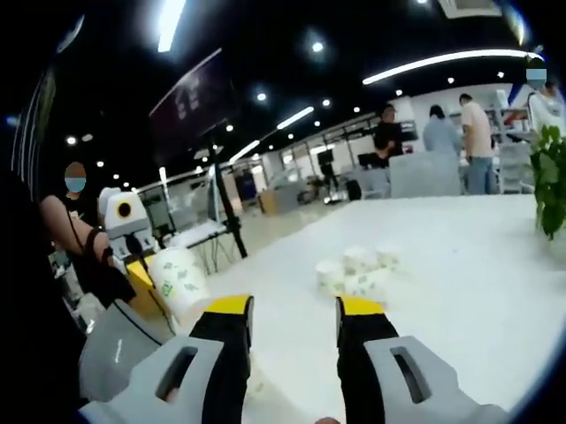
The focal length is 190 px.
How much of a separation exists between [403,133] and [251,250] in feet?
10.49

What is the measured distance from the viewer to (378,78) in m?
2.63

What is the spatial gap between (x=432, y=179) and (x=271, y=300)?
3.415 feet

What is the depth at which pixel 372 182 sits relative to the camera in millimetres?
3841

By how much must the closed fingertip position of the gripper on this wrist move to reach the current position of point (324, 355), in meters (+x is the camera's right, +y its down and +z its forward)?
(0.039, 0.171, 0.109)

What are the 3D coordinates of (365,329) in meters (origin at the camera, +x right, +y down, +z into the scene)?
(0.031, 0.050, 0.065)

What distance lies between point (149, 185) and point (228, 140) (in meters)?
3.01

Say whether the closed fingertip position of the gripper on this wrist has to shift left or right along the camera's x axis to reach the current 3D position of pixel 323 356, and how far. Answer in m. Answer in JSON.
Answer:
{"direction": "right", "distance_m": 0.038}

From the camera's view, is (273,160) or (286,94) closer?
(286,94)

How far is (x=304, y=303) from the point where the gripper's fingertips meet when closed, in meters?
0.30

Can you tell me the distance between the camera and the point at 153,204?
4643 millimetres

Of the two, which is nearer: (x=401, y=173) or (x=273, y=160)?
(x=401, y=173)

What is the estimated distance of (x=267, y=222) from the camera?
4.74m

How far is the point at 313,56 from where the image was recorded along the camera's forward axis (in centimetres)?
230.4

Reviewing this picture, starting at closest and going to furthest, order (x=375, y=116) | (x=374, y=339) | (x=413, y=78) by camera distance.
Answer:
(x=374, y=339)
(x=413, y=78)
(x=375, y=116)

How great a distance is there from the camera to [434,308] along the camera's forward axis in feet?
0.77

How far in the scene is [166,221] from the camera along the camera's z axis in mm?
4843

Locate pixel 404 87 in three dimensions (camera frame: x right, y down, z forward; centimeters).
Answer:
(291.1, -330.5, 338.4)

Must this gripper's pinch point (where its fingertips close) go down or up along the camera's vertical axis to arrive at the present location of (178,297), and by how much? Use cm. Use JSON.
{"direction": "down", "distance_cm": 2.7}

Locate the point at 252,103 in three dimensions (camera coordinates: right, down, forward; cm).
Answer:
(-86.4, -240.5, 348.5)

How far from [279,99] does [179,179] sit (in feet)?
12.34

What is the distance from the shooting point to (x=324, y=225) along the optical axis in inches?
36.93

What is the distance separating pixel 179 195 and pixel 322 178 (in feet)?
14.21

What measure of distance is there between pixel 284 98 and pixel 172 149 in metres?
3.69

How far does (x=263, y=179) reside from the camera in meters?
5.48

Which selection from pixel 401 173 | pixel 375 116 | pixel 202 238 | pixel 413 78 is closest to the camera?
pixel 202 238

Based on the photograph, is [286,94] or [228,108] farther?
[286,94]
